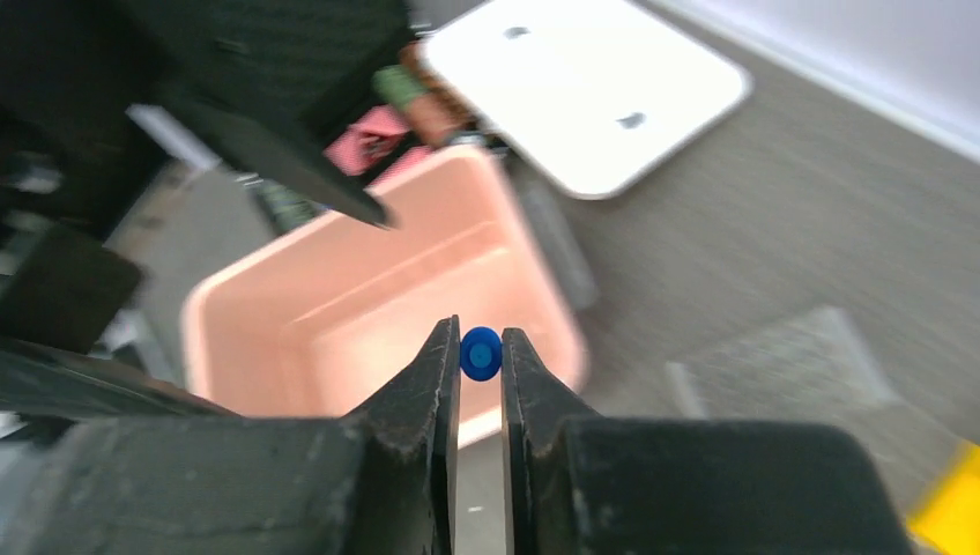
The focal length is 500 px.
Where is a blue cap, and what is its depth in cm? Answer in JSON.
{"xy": [481, 347], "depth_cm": 12.7}
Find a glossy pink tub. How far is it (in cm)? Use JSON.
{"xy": [311, 318], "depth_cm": 51.8}
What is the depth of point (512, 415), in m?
0.08
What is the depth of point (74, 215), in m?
0.17
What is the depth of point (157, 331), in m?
0.62
